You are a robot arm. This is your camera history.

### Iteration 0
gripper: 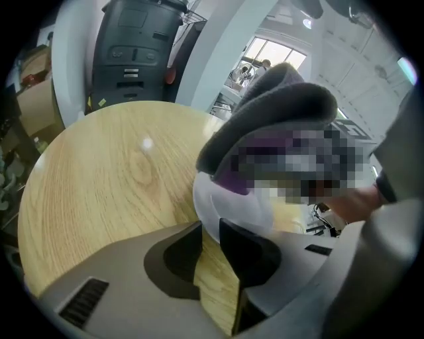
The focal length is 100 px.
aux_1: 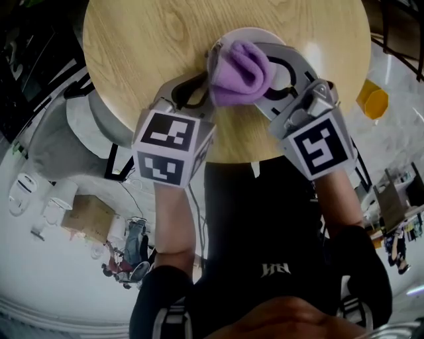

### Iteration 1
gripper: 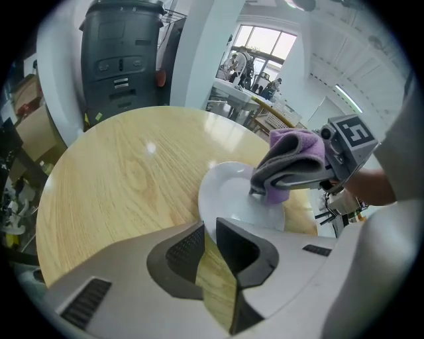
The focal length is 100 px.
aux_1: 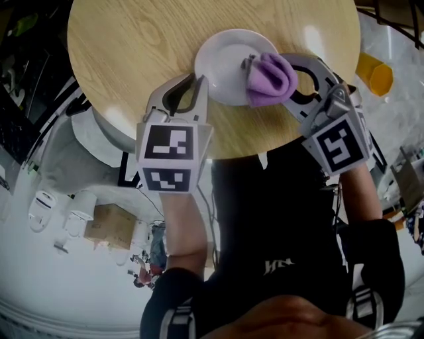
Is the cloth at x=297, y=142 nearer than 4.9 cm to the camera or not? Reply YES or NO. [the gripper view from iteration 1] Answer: NO
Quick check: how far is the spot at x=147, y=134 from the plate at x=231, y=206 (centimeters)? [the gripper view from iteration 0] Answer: 17.9 cm
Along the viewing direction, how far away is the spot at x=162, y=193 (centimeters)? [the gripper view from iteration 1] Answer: 11.9 cm
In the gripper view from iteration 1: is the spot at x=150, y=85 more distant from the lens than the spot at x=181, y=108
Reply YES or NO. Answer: YES
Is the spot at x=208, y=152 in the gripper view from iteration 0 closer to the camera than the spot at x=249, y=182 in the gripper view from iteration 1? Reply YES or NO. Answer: YES
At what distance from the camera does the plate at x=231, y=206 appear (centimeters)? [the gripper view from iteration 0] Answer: 12.3 cm
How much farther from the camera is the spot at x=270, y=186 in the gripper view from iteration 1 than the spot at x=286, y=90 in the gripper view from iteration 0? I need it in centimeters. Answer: 9.1 cm
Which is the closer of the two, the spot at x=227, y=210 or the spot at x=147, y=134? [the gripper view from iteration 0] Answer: the spot at x=227, y=210
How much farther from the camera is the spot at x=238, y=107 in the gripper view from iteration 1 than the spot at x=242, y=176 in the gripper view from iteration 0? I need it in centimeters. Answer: 49.6 cm
